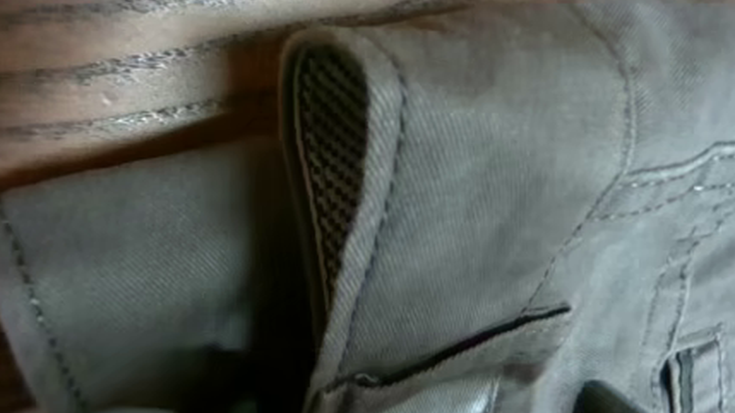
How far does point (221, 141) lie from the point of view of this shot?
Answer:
9.6 cm.
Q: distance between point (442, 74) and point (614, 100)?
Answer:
3.9 cm.
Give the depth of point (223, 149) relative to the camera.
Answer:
9.0 cm.
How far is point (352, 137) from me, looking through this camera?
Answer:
7.2 cm.
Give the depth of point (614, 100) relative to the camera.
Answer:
9.5 cm.
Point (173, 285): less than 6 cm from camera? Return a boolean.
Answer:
False
